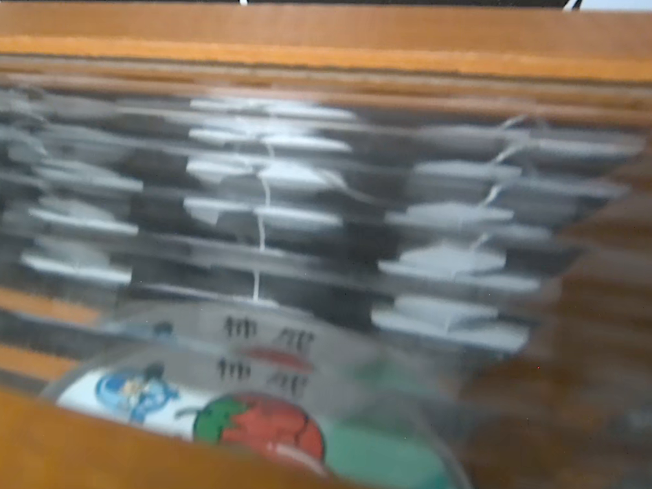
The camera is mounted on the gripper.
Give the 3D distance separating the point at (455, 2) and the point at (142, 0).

20.5 centimeters

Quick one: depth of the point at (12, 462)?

5.7 centimeters

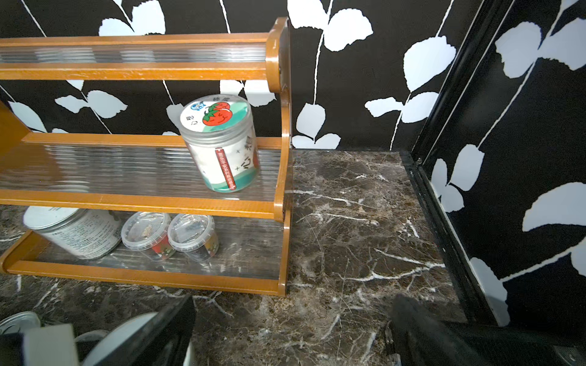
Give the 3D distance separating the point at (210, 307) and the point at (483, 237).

49.5 centimeters

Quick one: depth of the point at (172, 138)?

34.6 centimeters

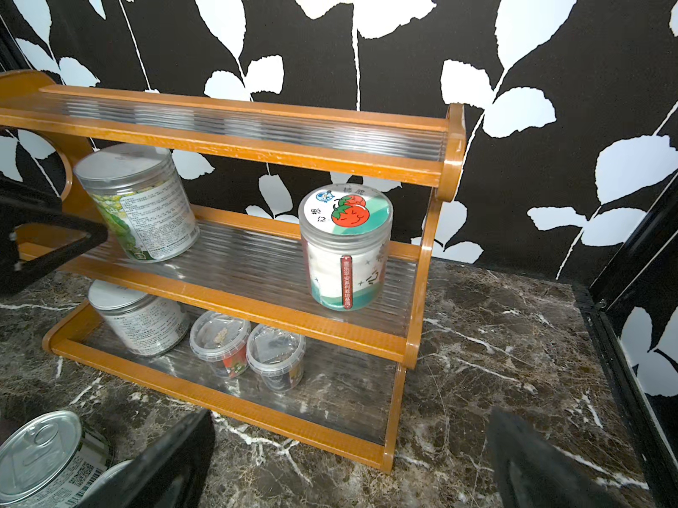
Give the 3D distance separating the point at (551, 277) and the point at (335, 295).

50.6 centimeters

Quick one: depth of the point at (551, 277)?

54.6 centimeters

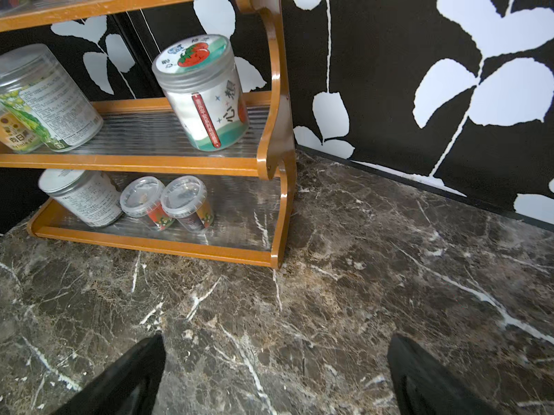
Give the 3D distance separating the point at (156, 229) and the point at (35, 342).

22.5 centimeters

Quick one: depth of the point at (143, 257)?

40.0 centimeters

